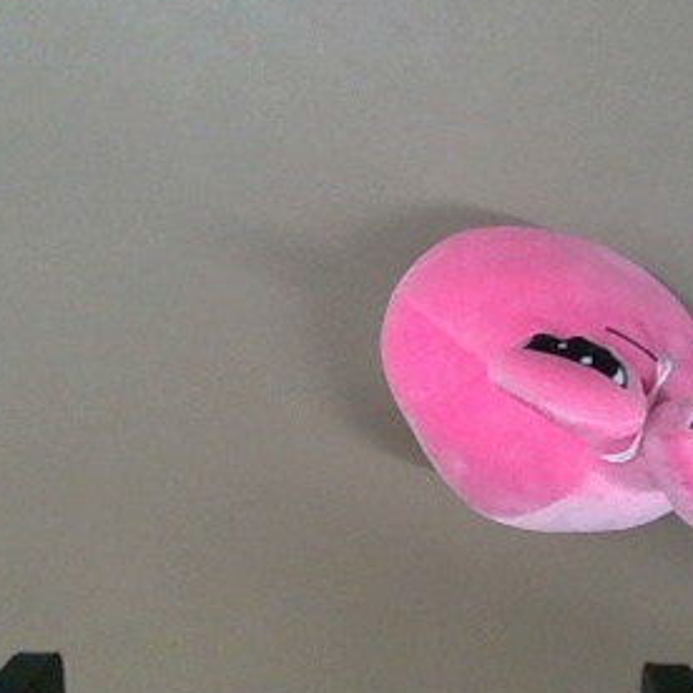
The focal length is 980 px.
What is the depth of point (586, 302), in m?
0.457
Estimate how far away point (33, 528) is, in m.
0.618
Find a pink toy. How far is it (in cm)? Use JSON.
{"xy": [553, 380], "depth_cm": 39.2}
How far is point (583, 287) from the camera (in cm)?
46.4
